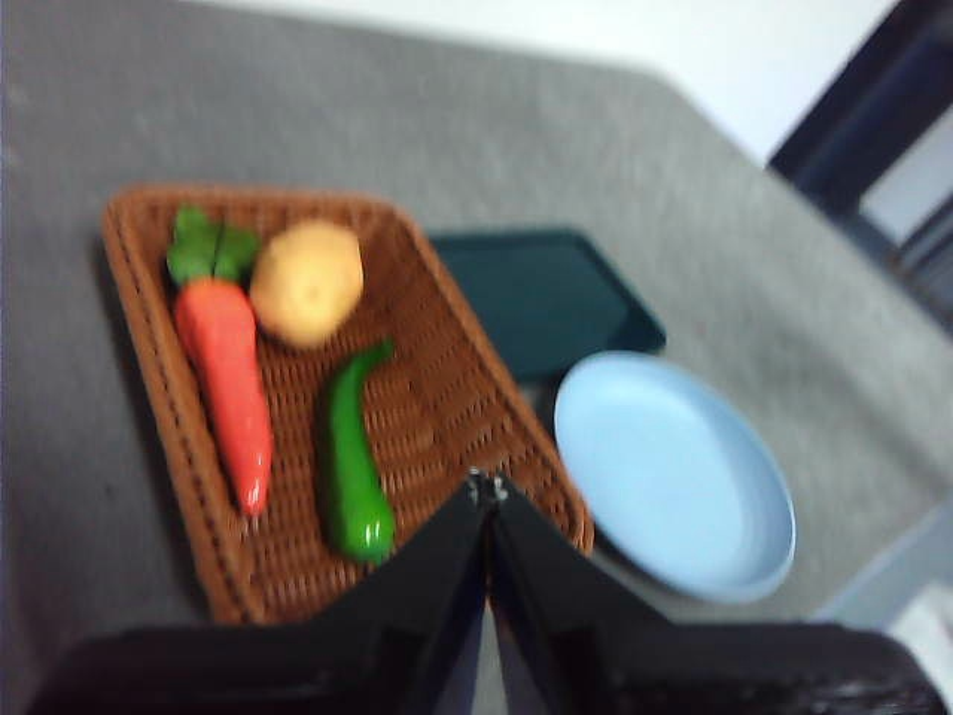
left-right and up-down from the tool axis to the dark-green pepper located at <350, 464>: Left: 0.07 meters, then down: 0.10 meters.
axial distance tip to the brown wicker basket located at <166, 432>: 0.16 meters.
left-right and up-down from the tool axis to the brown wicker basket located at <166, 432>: Left: 0.14 meters, then down: 0.06 meters.
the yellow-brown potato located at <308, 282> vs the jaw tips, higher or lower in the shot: Higher.
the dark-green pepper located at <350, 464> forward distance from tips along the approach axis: 0.20 meters.
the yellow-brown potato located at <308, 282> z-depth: 0.38 meters.
